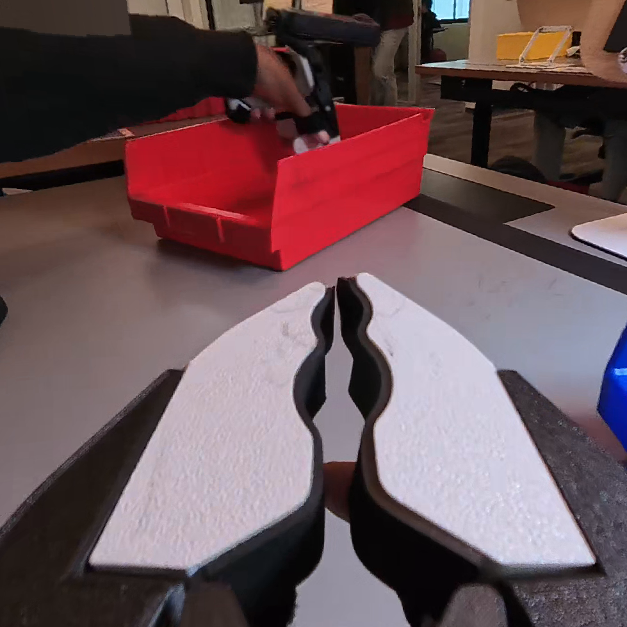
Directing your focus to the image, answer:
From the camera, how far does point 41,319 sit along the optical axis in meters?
0.43

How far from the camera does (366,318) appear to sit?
0.11 metres

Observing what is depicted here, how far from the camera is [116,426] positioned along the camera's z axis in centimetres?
8.5

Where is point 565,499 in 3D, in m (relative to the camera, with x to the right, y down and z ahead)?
(0.035, 0.026, 0.069)

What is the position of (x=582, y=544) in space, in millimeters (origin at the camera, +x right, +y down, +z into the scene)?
(35, 29, 63)

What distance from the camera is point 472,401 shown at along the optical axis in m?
0.09

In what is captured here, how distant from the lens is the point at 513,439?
78mm

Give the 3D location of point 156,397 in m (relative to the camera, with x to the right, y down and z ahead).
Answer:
(-0.026, 0.015, 0.091)

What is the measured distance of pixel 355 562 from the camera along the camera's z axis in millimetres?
216

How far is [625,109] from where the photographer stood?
161.9cm

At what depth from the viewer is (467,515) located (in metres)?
0.07

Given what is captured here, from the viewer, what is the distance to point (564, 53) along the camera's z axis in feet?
7.16
